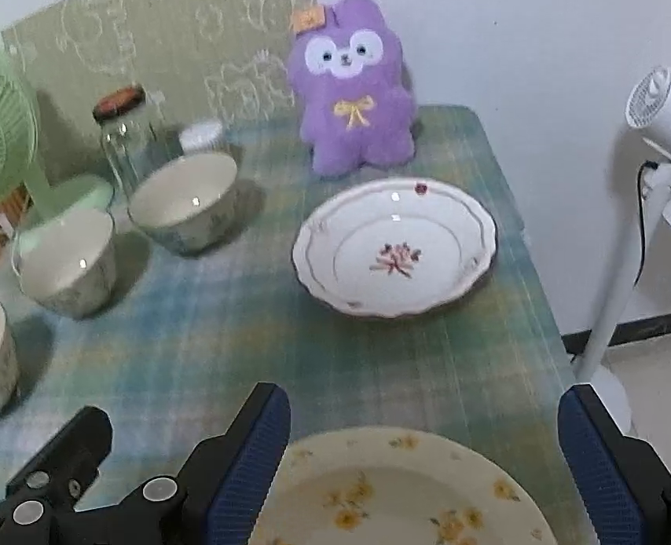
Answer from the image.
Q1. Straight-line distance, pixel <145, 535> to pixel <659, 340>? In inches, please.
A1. Around 52.4 inches.

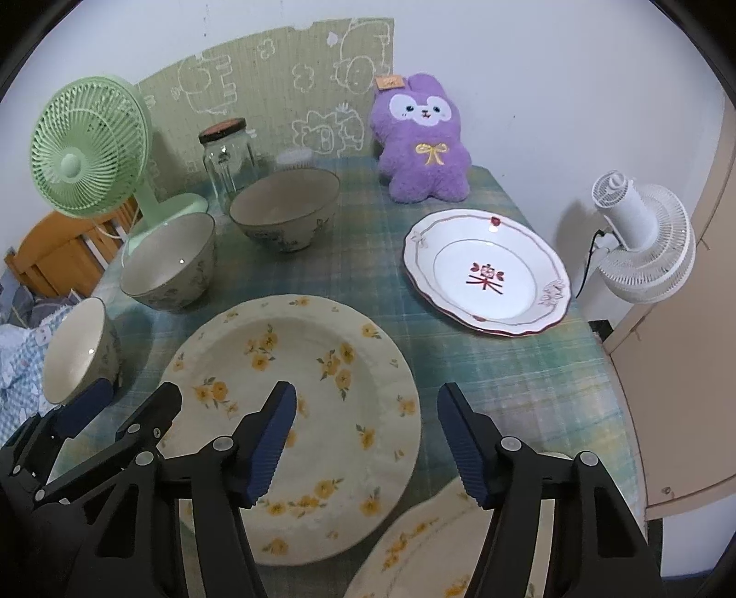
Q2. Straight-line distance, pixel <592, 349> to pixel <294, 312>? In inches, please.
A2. Around 11.5 inches.

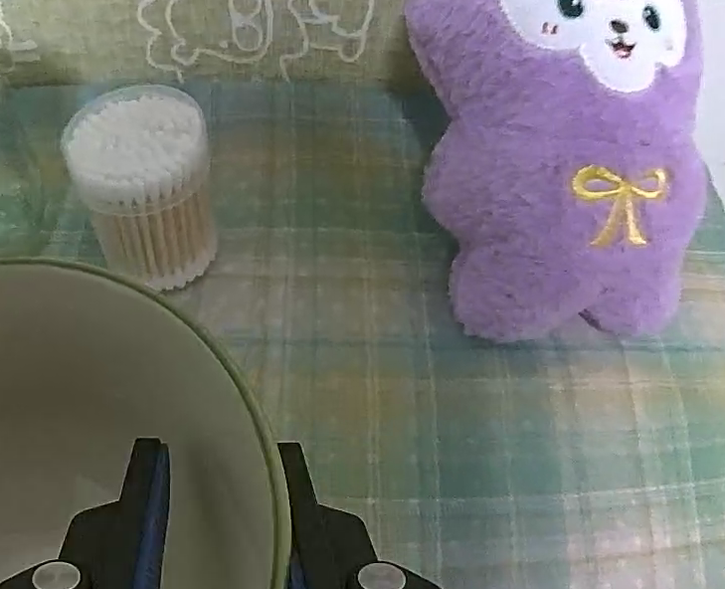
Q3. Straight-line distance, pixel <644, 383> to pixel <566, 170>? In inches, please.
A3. Around 4.3 inches.

